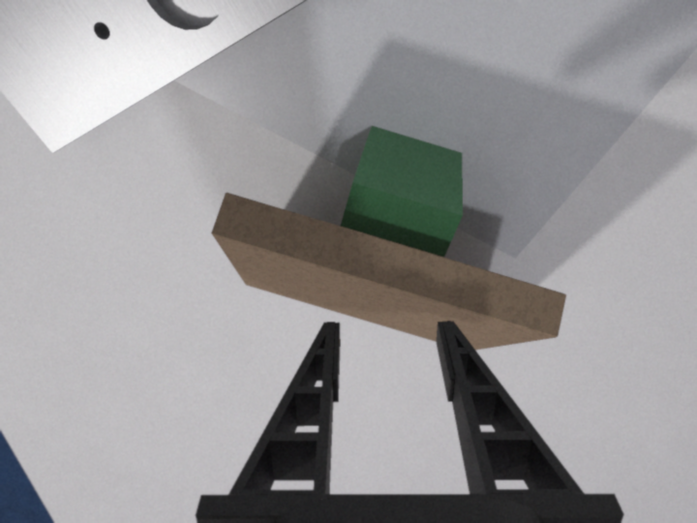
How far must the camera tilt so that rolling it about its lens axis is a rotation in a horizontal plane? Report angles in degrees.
Roughly 36°.
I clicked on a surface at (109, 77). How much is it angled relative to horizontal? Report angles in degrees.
Roughly 0°.
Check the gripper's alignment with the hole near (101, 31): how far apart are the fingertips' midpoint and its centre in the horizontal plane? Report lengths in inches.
Roughly 6.0 in.
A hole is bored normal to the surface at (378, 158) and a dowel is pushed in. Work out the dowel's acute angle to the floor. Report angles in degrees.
Roughly 0°.
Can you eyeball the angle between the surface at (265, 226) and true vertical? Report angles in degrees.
Roughly 42°.
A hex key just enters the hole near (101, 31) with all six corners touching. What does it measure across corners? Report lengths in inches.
Roughly 0.3 in.
